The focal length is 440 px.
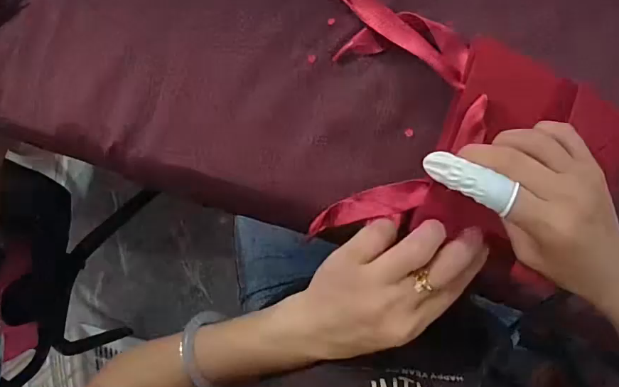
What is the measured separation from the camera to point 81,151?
314 millimetres

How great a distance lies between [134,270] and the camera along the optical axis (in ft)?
3.811

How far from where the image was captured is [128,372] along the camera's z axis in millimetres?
319

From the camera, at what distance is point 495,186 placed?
0.207 metres

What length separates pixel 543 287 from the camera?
0.295 meters

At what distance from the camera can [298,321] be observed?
0.266 metres

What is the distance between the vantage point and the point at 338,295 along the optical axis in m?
0.253

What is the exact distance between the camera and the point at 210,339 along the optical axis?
28.9cm

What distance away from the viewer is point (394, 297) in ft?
0.759

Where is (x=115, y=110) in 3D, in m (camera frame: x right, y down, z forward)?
(-0.145, -0.068, 0.305)
